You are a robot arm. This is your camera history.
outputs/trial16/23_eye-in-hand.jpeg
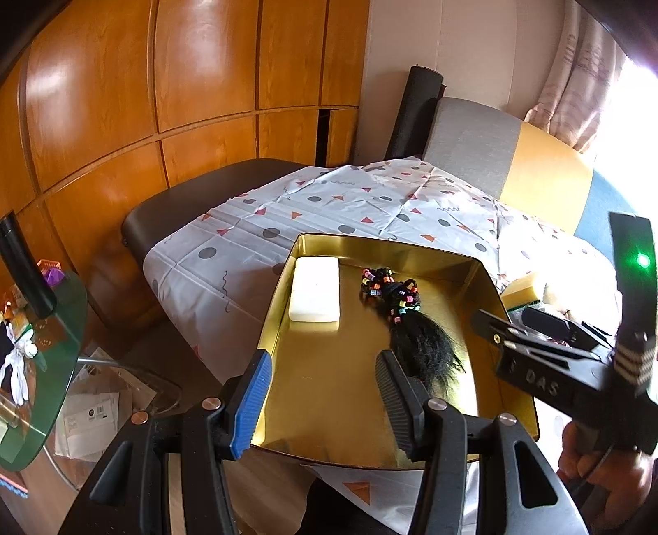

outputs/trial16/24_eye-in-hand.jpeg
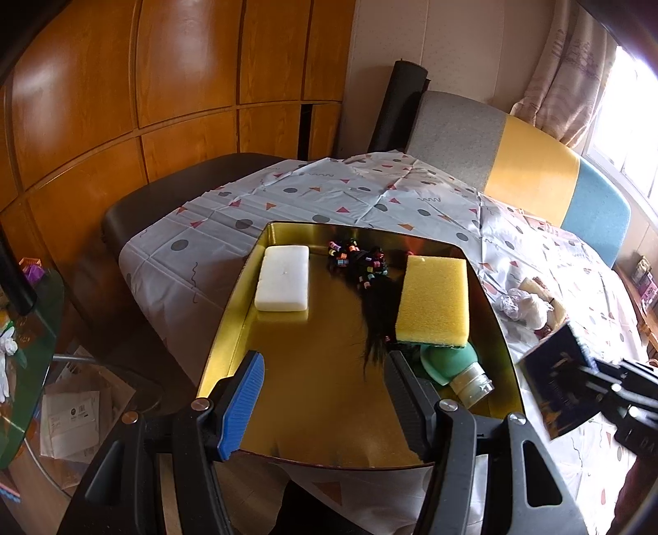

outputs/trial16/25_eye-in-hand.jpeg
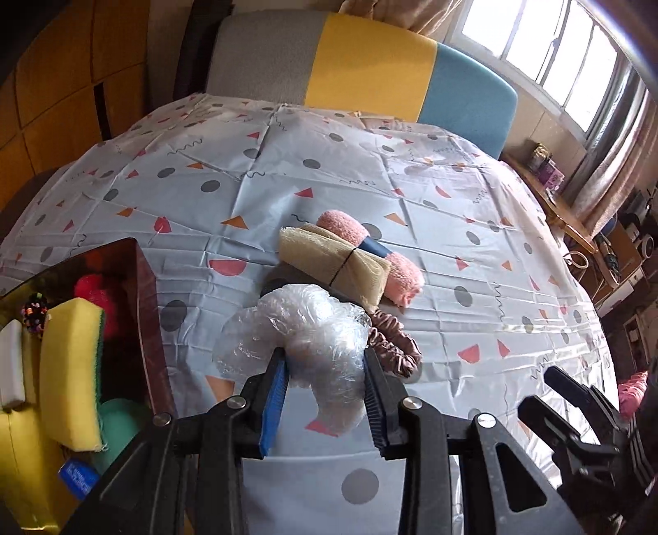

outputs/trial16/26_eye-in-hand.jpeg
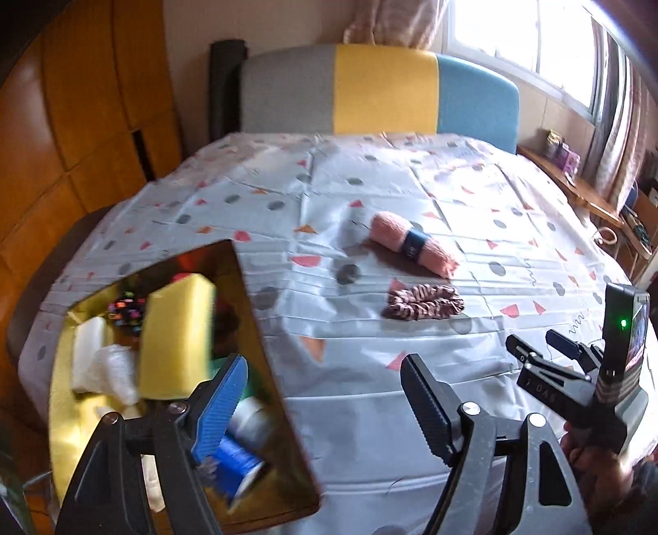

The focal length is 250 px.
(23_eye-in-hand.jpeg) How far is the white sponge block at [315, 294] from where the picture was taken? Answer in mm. 299 millimeters
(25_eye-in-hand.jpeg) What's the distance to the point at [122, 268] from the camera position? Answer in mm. 188 millimeters
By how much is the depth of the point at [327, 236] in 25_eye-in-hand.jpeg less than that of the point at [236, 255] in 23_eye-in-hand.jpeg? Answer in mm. 146 millimeters
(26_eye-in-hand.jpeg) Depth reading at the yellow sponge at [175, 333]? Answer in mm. 169 millimeters
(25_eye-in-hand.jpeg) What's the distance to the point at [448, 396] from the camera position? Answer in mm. 208 millimeters
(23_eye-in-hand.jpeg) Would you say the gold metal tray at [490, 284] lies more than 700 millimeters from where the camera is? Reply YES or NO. NO
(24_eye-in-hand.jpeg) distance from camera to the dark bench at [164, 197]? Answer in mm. 492 millimeters
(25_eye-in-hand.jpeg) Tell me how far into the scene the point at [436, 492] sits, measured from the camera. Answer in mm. 39 millimeters
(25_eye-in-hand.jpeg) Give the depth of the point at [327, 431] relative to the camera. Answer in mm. 172 millimeters
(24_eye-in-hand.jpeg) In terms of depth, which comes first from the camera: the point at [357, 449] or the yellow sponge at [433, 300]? The point at [357, 449]
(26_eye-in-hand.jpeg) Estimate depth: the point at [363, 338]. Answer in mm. 242 millimeters
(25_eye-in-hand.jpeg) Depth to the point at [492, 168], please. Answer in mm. 474 millimeters
